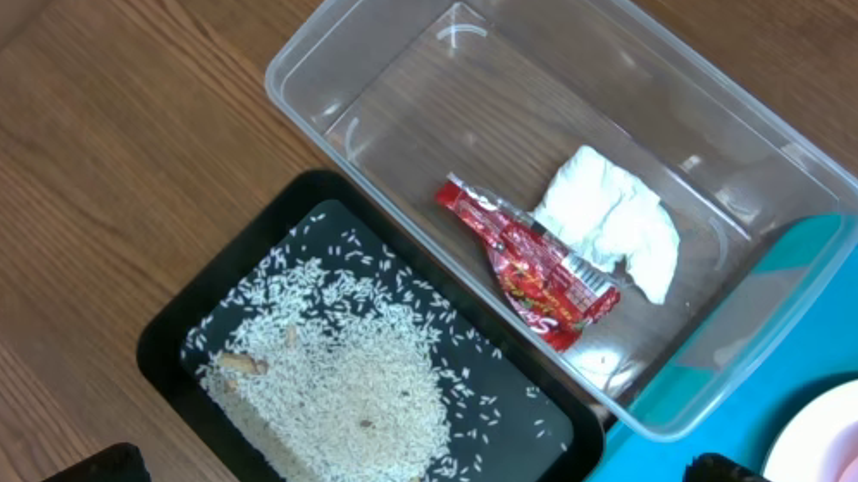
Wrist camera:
Say someone nudges the red wrapper located at column 560, row 293 straight away from the middle of the picture. Would it slide left or right?
right
If this photo were rotated 180 degrees, which side would the red wrapper located at column 560, row 293 be on, left or right?
left
